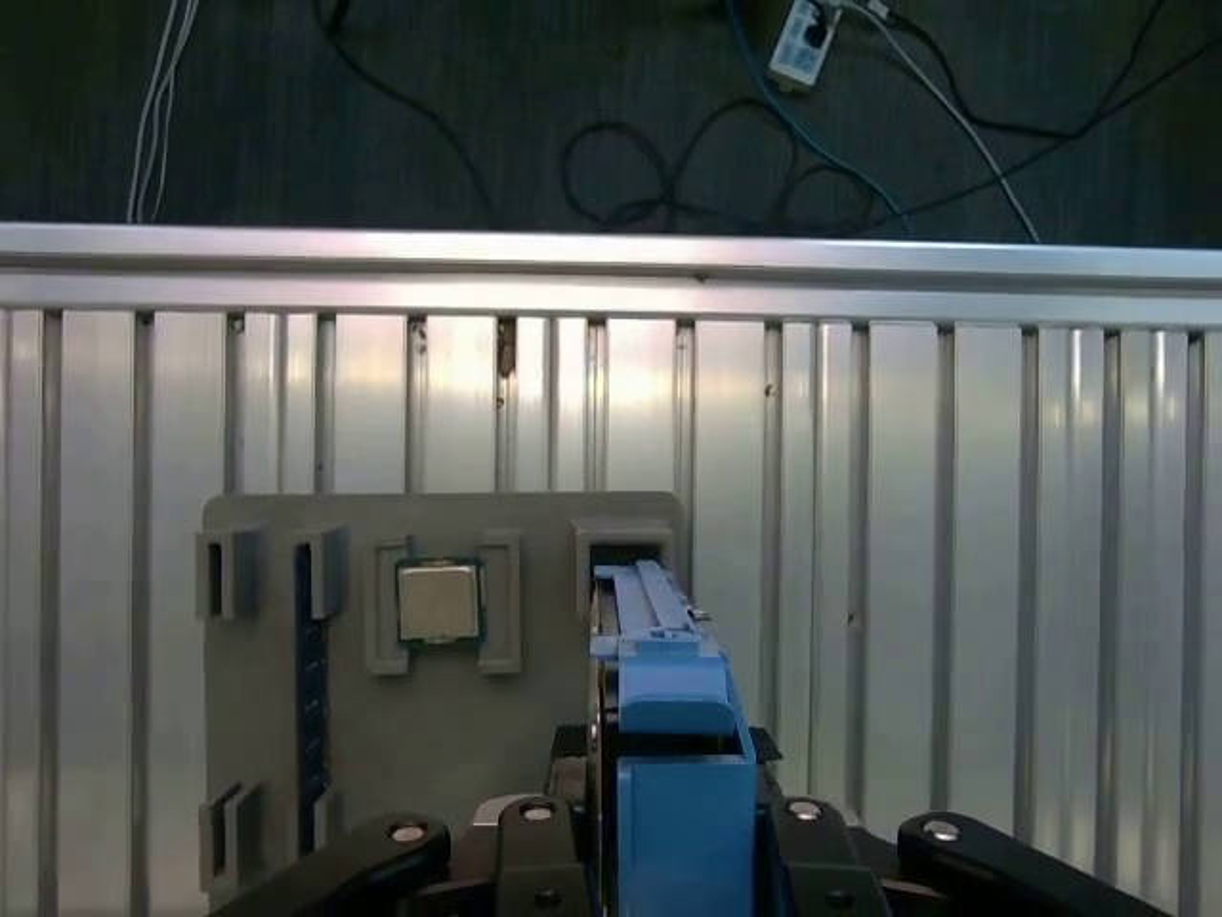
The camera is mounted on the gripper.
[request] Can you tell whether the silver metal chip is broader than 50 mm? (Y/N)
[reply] N.
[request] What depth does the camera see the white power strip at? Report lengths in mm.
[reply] 1169
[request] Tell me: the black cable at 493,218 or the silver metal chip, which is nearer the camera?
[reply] silver metal chip
